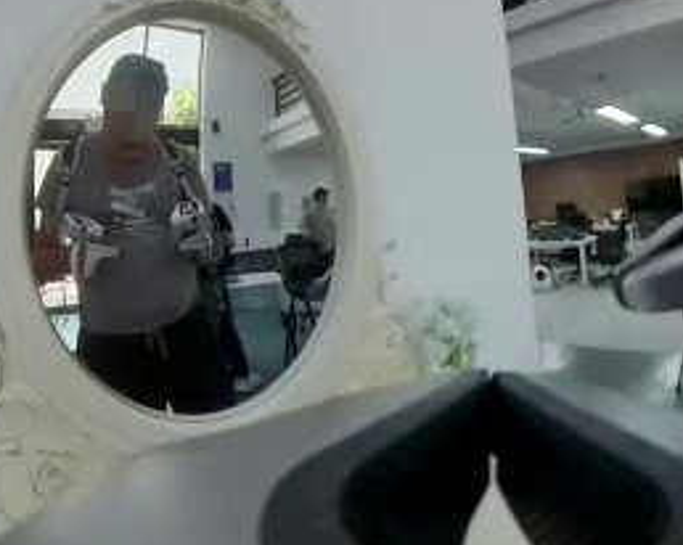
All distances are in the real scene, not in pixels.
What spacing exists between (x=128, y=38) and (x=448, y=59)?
708 millimetres

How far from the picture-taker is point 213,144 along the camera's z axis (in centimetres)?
58.3

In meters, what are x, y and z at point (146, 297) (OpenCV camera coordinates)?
(-0.259, 0.039, 0.555)

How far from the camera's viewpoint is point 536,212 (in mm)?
5425

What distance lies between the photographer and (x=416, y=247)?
0.796 metres

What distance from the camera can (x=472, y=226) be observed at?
936 millimetres

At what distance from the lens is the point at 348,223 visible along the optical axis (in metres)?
0.707

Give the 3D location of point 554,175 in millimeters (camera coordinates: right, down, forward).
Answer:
(3081, -1358, 5136)

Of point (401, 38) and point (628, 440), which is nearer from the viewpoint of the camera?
point (628, 440)

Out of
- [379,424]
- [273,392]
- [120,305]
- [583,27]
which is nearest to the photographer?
[379,424]

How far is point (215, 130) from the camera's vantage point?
583 millimetres

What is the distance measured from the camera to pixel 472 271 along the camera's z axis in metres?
0.929

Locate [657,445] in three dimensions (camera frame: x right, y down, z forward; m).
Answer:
(0.055, 0.037, 0.059)

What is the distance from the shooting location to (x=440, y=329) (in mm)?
734

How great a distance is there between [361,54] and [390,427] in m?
0.742

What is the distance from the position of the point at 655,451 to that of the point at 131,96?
24.29 inches

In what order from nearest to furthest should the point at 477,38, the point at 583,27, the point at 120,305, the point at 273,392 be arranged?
the point at 120,305 → the point at 273,392 → the point at 477,38 → the point at 583,27

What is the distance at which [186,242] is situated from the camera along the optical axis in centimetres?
57.9

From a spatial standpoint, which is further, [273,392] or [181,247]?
[273,392]

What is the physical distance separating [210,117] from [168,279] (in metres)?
0.232

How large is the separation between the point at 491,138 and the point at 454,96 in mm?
199

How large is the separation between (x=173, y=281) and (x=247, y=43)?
0.368 meters
